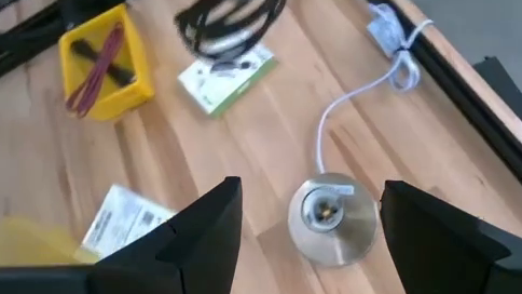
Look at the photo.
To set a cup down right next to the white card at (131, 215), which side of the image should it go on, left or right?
left
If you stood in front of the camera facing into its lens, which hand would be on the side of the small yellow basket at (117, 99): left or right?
right
